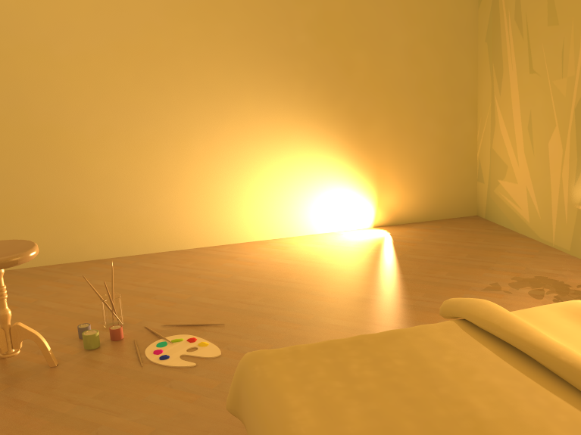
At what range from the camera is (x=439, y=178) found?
5152mm

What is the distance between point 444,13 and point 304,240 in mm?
1960

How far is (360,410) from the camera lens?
166 centimetres

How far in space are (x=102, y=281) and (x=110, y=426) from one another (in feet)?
5.95

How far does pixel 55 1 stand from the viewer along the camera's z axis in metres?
4.28

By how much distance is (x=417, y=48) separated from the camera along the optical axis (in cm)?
489

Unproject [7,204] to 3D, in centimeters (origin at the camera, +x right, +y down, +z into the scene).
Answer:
(-183, -8, 447)

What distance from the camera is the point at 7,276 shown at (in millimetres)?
4418

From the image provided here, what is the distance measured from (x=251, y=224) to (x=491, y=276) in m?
1.80

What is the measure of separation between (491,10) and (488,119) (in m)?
0.79

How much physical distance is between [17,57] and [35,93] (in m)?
0.24

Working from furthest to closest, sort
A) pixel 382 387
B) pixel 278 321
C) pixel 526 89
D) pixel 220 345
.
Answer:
pixel 526 89 → pixel 278 321 → pixel 220 345 → pixel 382 387

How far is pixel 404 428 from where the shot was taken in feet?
5.13

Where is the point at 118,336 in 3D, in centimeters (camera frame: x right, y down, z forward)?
(-82, 57, 327)

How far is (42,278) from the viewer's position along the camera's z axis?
14.2 ft

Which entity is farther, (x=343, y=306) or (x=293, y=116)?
(x=293, y=116)

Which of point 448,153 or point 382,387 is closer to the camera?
point 382,387

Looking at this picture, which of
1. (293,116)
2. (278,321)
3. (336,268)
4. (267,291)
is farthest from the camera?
(293,116)

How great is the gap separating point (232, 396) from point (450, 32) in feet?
12.3

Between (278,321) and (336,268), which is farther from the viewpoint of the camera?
(336,268)

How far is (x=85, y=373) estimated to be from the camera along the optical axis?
295cm

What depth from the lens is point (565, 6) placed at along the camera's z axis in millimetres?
3939

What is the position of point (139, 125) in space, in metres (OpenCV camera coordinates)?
(-1.00, -0.61, 4.55)
